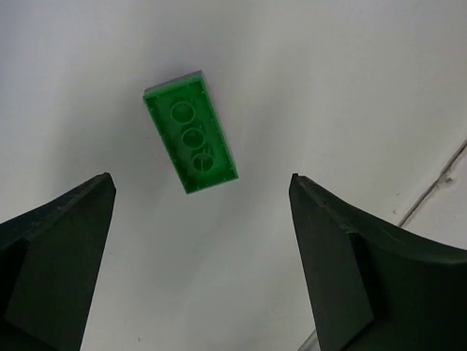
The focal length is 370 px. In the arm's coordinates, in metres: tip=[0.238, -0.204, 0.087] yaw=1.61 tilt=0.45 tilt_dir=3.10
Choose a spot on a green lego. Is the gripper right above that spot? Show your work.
Green lego: pixel (179, 103)
Going straight down, the gripper lands at: (200, 131)
Error right in the image ≈ -0.010 m
Error up in the image ≈ 0.016 m
Image right, in the arm's axes = (cos(yaw), sin(yaw)) = (cos(1.61), sin(1.61)) = (-0.039, 0.999)
Image up, in the arm's axes = (-sin(yaw), cos(yaw)) = (-0.999, -0.039)
Move = error right · image right + error up · image up = -0.010 · (-0.039, 0.999) + 0.016 · (-0.999, -0.039) = (-0.016, -0.011) m
Goal = tip + move = (0.238, -0.204) + (-0.016, -0.011) = (0.222, -0.215) m
Distance to move = √((-0.016)² + (-0.011)²) = 0.019 m
Lined up (within 0.02 m)? 0.019 < 0.02, so yes
